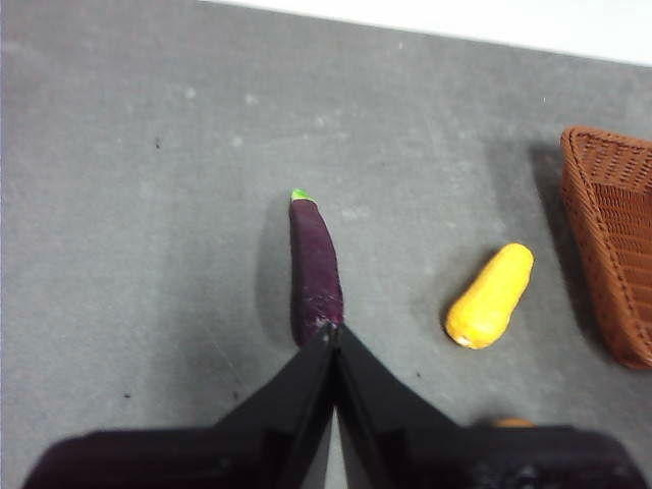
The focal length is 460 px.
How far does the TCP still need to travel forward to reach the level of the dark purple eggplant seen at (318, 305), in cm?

20.0

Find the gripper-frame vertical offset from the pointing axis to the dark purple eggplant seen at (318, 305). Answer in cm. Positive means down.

9.5

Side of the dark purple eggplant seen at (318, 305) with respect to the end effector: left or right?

left

